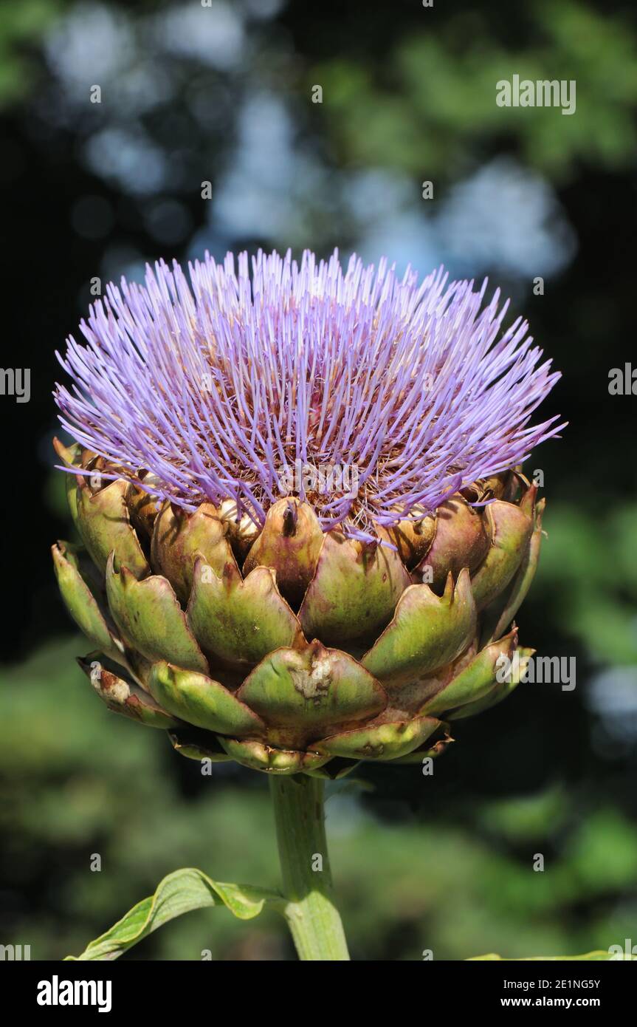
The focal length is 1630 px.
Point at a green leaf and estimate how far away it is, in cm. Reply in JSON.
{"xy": [176, 905], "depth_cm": 43.6}
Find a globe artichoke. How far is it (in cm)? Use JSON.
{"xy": [282, 544], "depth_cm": 42.0}
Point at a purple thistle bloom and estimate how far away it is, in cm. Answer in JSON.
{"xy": [305, 386], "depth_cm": 43.5}
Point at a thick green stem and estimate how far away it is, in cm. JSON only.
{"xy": [307, 869], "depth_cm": 45.3}
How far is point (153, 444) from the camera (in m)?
0.439
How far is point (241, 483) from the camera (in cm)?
42.5
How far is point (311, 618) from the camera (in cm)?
42.0
